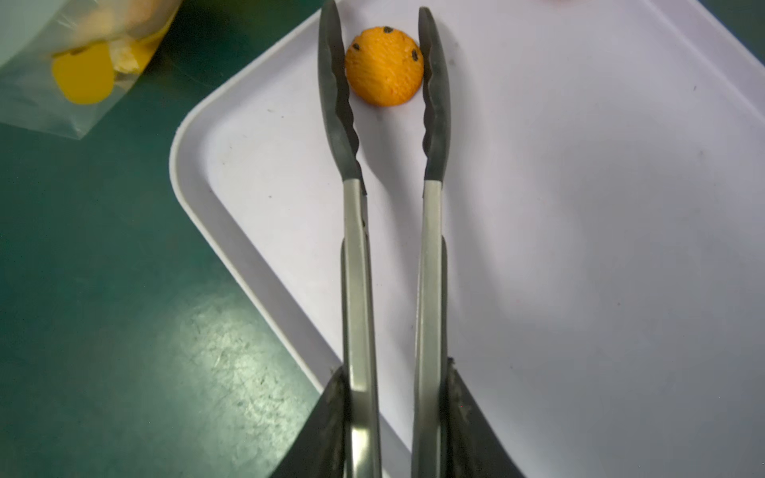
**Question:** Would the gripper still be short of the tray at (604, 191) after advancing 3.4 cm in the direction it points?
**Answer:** yes

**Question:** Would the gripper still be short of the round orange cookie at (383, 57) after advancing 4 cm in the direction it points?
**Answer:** yes

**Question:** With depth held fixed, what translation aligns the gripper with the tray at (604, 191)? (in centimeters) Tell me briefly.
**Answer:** Jog 11.3 cm right and 4.1 cm up.

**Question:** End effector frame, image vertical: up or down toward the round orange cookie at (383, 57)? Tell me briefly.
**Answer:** Looks like up.

